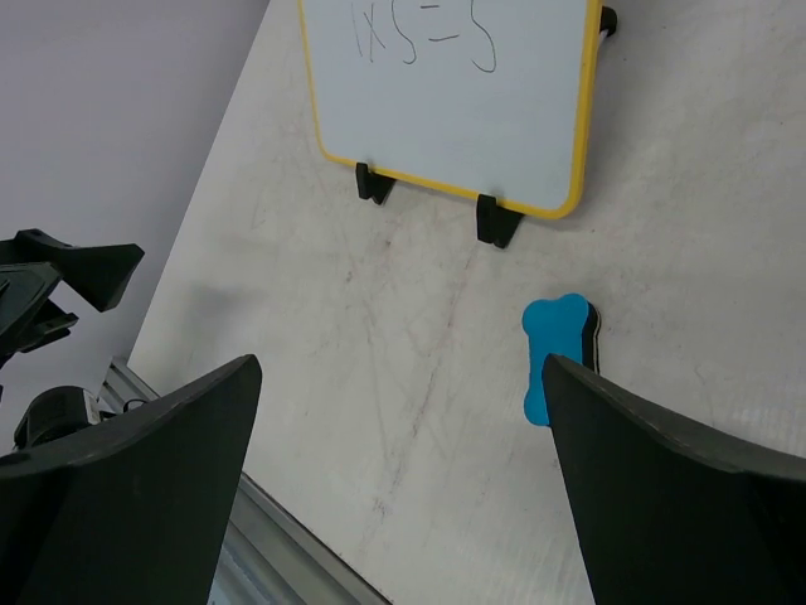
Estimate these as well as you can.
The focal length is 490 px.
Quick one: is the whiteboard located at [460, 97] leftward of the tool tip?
no
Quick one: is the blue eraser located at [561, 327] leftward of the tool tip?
no
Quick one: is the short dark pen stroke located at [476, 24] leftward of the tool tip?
no
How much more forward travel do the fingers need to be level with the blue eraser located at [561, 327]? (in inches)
~3.2 inches
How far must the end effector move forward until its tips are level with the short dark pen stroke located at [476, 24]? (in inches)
~9.0 inches
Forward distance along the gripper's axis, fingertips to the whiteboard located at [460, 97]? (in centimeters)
~22.4 centimeters
